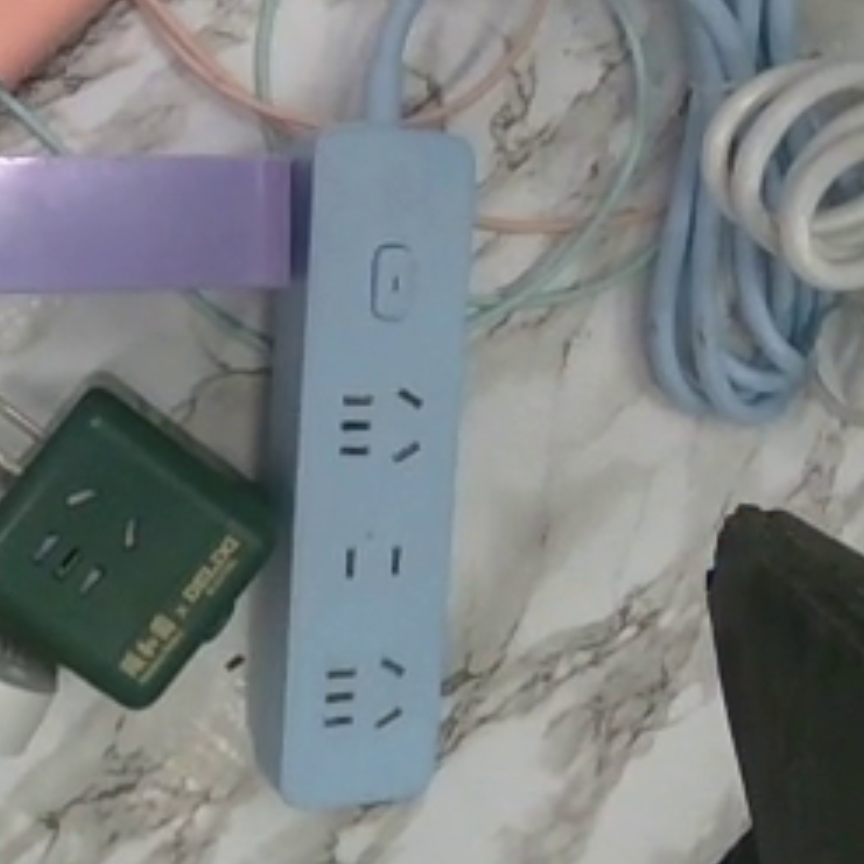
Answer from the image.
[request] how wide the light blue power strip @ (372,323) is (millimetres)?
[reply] 47 mm
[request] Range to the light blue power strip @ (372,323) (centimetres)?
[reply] 33.7 cm
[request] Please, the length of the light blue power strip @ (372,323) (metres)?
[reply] 0.172 m
